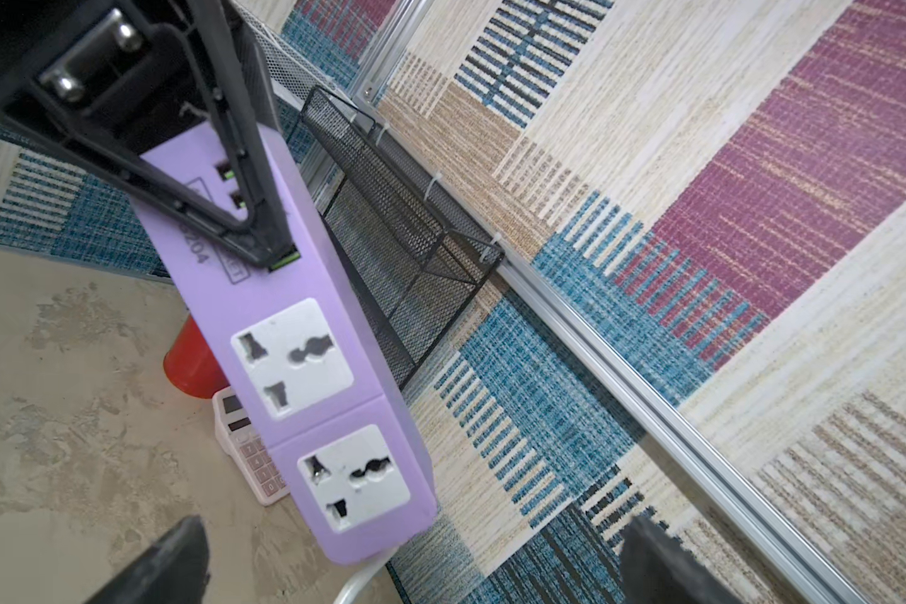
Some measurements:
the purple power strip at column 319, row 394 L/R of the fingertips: Left.
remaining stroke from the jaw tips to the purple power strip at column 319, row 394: 59 millimetres.
